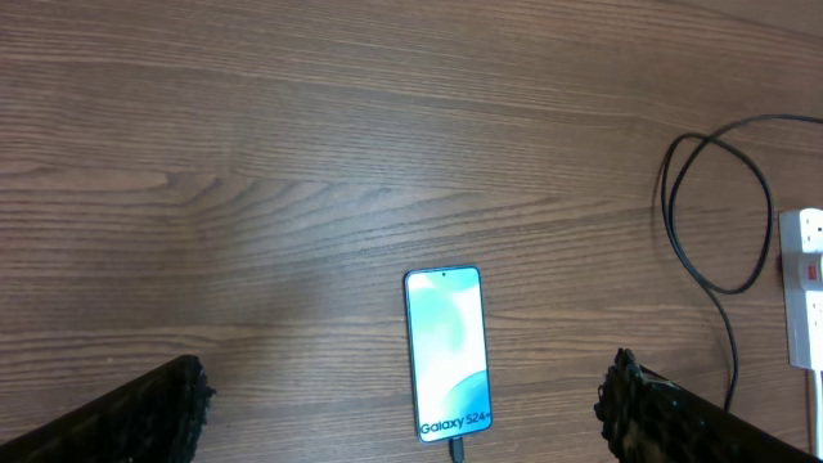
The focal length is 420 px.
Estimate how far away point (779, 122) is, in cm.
57.4
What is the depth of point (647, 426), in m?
0.083
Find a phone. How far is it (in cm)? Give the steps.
Pixel: (444, 293)
Edge pixels: (441, 269), (456, 437)
Size in pixels = sqrt((456 - 441)**2 + (437 - 269)**2) = 169 px
Actual size ~ 15.8 cm
Distance = focal length * actual size / size in pixels = 420 * 15.8 / 169 = 39.3 cm
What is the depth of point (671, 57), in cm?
51.9
